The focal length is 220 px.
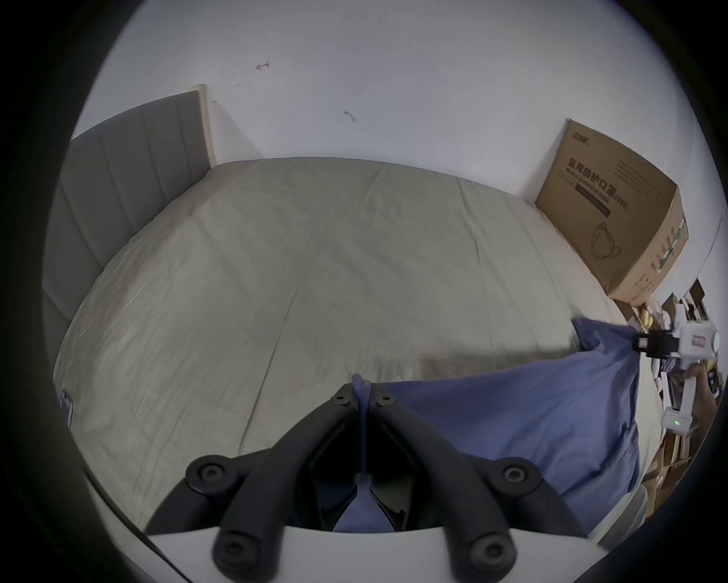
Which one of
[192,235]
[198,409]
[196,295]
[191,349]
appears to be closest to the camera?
[198,409]

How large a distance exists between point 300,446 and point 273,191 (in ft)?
1.85

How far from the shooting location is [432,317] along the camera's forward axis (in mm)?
277

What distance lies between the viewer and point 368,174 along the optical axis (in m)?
0.60

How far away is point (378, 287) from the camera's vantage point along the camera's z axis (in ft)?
0.98

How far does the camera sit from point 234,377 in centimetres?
19.5

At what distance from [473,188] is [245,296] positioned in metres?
0.79

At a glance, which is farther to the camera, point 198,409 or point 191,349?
point 191,349

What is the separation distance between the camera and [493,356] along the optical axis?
0.24 m

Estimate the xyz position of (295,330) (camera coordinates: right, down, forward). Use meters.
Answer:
(-0.081, 0.046, 0.242)

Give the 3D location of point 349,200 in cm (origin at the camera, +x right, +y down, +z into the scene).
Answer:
(-3.4, -21.0, 46.5)

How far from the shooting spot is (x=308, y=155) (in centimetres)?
71.4

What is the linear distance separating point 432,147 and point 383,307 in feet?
2.44

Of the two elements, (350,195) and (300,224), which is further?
(350,195)

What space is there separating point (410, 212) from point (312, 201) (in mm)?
223

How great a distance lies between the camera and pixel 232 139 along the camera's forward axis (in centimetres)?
62.4

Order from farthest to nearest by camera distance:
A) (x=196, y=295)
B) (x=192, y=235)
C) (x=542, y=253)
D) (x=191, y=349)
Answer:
(x=542, y=253) > (x=192, y=235) > (x=196, y=295) > (x=191, y=349)

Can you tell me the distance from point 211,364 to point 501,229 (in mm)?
659

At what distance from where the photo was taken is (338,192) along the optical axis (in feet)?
1.61

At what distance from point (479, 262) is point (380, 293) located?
0.723 ft

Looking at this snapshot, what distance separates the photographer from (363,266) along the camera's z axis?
0.32 m

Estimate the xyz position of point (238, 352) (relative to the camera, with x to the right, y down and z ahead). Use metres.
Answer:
(-0.145, 0.069, 0.214)

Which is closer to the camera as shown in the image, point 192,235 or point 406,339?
point 406,339
